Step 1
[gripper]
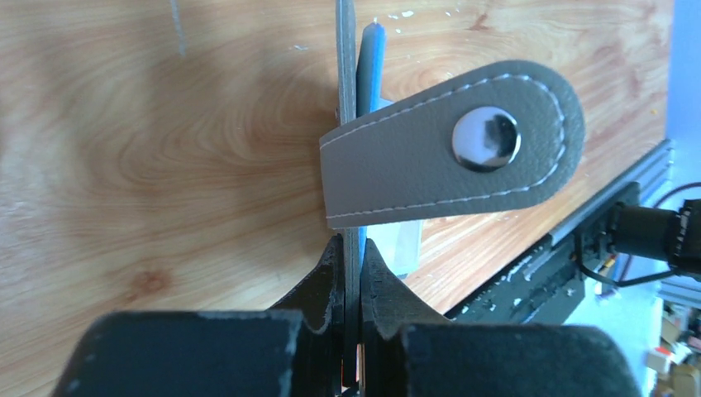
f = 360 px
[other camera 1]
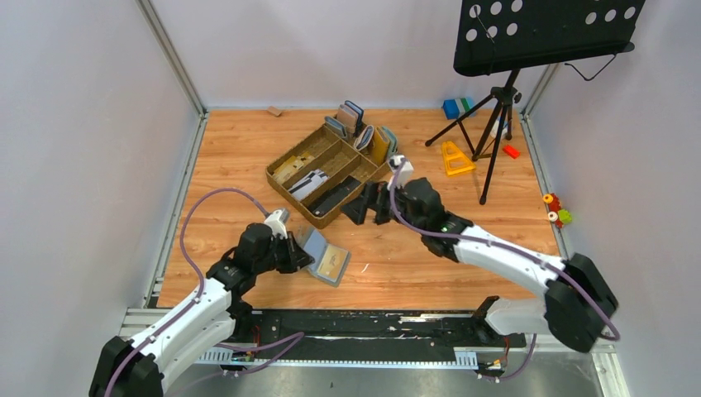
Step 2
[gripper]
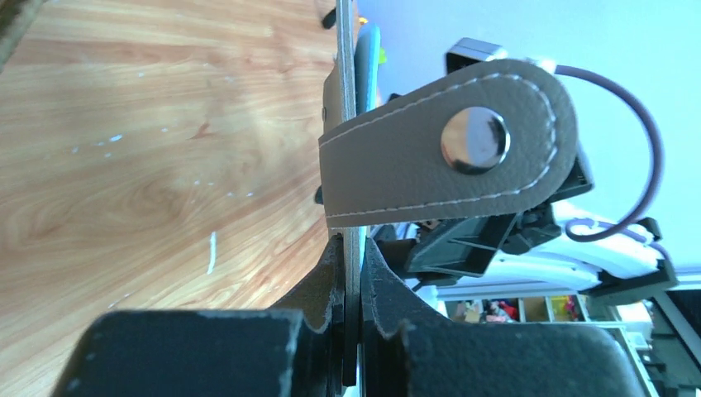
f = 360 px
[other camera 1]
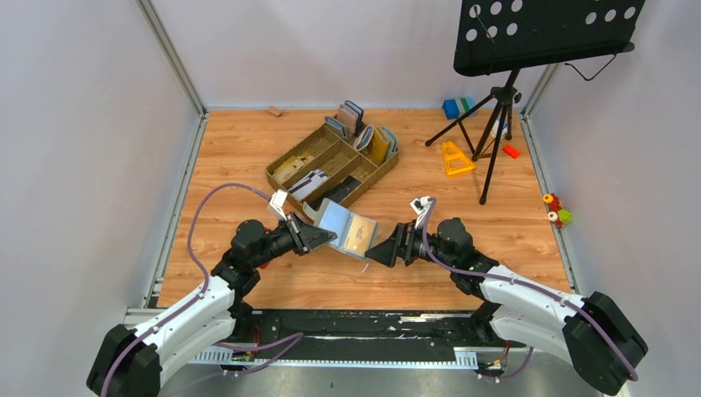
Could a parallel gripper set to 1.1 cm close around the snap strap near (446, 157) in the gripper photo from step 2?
No.
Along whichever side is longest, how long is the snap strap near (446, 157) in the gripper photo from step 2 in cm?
5.1 cm.
